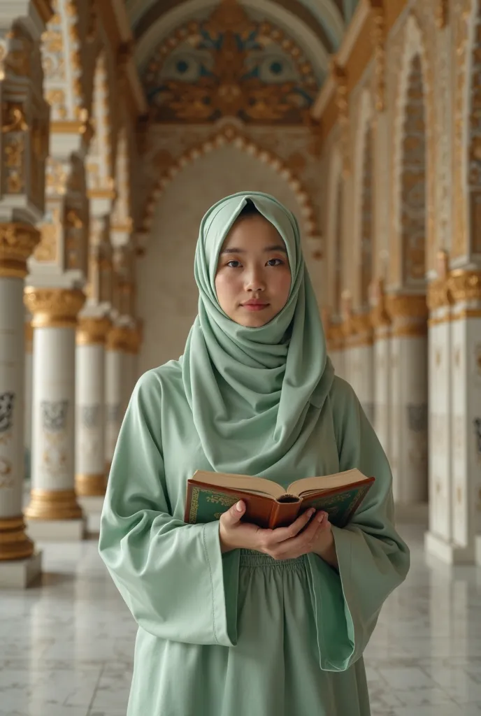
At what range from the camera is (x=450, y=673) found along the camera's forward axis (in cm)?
392

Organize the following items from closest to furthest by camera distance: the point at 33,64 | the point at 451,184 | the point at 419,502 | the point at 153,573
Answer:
the point at 153,573 → the point at 33,64 → the point at 451,184 → the point at 419,502

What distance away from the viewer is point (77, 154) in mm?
7938

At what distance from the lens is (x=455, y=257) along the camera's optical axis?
6.80m

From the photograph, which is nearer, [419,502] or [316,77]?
[419,502]

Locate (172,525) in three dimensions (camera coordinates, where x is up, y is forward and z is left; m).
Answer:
(-0.32, 1.59, 0.13)

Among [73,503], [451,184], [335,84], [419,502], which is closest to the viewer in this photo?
[451,184]

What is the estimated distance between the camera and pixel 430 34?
7789 millimetres

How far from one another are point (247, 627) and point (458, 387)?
559 cm

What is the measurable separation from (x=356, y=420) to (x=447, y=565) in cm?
540

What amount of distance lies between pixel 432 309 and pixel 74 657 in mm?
4580

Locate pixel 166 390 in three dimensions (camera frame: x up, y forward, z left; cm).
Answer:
(-6, 167, 15)

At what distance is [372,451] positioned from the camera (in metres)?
1.75

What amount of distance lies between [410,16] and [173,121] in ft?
23.3

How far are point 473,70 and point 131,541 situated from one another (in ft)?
19.7

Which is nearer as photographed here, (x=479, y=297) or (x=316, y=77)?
(x=479, y=297)

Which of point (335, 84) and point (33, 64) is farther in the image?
point (335, 84)

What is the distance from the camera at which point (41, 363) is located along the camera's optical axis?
8.04m

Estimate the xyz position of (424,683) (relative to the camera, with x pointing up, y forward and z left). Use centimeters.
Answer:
(-146, 378, -83)

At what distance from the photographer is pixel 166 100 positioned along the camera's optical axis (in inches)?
585

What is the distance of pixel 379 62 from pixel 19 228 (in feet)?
18.7

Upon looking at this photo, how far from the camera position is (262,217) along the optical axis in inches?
64.7

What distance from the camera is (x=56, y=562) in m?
6.87
